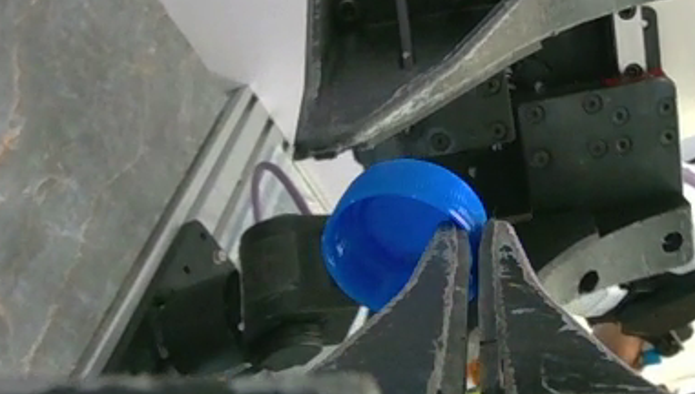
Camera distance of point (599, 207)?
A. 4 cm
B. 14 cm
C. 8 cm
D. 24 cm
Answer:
D.
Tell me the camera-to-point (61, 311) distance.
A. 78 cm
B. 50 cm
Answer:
B.
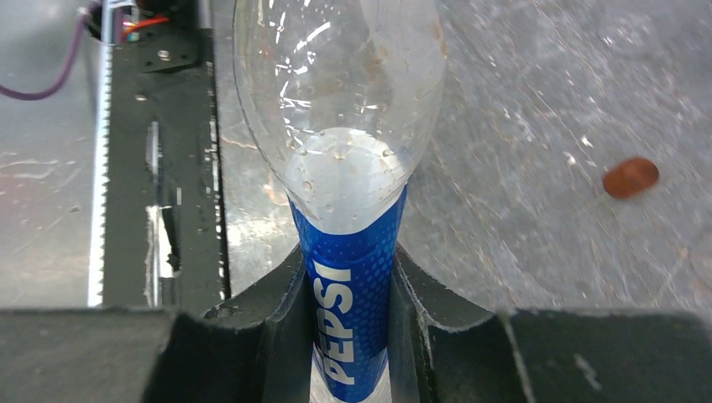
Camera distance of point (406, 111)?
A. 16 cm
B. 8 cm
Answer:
B.
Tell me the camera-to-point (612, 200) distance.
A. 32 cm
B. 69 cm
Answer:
A.
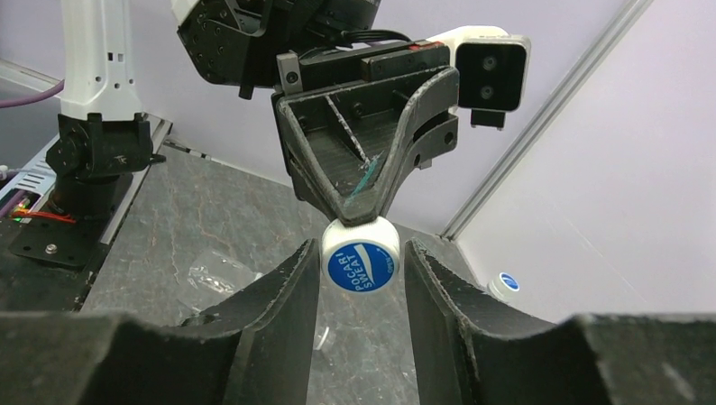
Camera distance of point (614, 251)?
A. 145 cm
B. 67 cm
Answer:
B.
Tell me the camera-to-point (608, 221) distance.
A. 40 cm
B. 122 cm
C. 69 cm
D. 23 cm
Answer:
C.
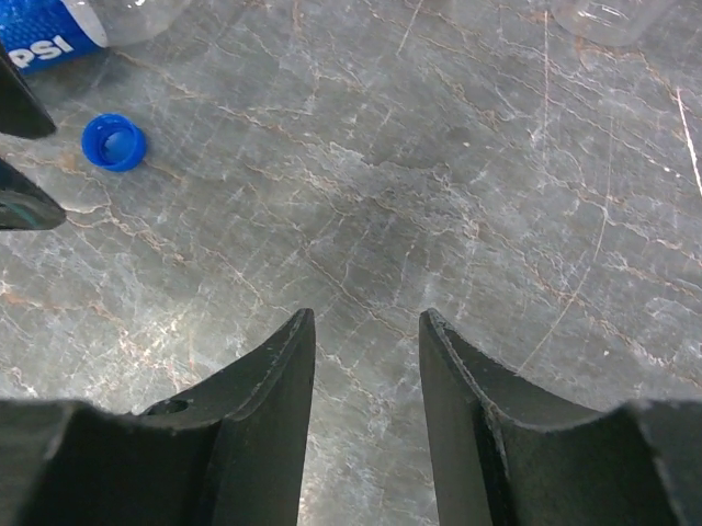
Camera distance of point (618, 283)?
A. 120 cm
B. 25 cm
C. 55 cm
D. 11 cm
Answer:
B.
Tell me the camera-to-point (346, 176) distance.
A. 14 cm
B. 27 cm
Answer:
B.
